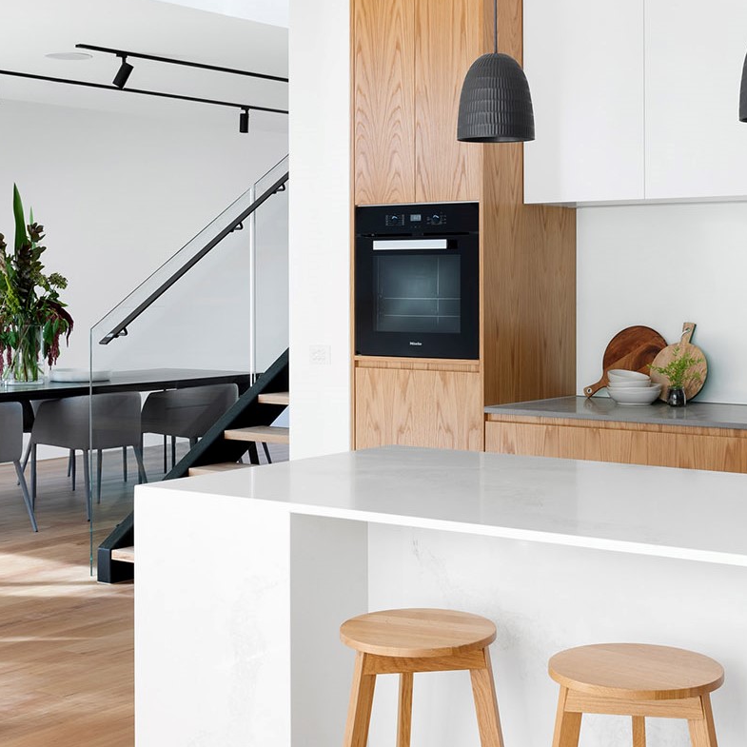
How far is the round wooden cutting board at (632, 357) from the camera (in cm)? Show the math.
Edges: (637, 325), (589, 398)
Real size ≈ 33.6 cm
Size in pixels = √((637 − 589)² + (398 − 325)²) = 87 px
Focal length ≈ 1290 px
Distance = focal length × real size / size in pixels = 1290 × 33.6 / 87 = 498.2 cm
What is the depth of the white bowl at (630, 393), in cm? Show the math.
Edges: (606, 390), (661, 390)
Real size ≈ 20.1 cm
Size in pixels = 661 − 606 = 55 px
Distance = focal length × real size / size in pixels = 1290 × 20.1 / 55 = 471.4 cm
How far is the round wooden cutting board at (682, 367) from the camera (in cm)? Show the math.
Edges: (686, 322), (686, 402)
Real size ≈ 30.2 cm
Size in pixels = 402 − 322 = 80 px
Distance = focal length × real size / size in pixels = 1290 × 30.2 / 80 = 487.0 cm
